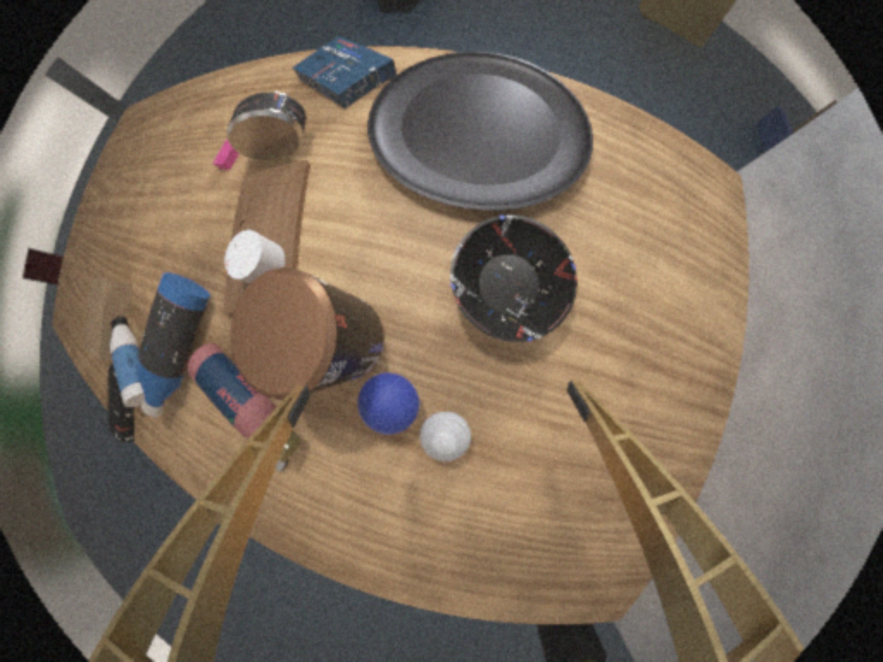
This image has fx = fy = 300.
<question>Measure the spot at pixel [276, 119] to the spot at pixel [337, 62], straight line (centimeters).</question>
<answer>13</answer>
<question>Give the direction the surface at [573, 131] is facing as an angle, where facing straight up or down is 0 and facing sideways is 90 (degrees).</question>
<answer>20</answer>
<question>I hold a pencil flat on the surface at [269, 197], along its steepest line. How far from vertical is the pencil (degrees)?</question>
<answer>90</answer>
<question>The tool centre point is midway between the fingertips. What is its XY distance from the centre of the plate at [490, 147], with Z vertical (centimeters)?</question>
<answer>24</answer>
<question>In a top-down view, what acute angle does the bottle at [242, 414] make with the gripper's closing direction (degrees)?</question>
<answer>36</answer>
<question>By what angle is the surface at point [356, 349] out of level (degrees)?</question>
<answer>90</answer>
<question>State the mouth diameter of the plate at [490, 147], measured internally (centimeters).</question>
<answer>22</answer>
